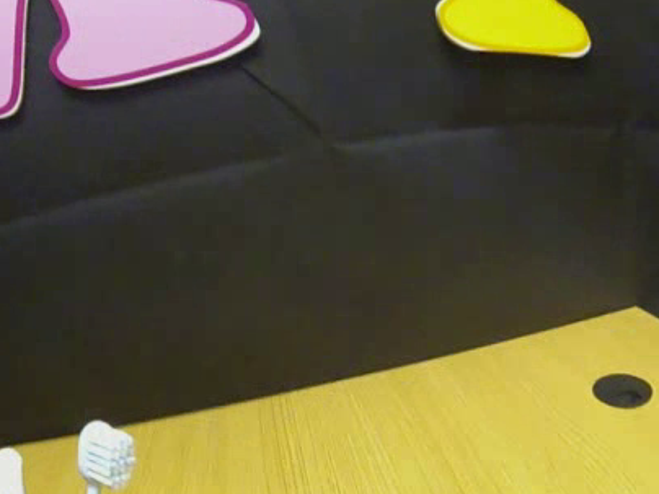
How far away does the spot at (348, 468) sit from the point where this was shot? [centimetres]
About 33.5 centimetres
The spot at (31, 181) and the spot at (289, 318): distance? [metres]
About 0.241 metres
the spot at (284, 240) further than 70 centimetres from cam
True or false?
False
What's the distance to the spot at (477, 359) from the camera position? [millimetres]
About 469 millimetres
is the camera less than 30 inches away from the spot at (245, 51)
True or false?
True
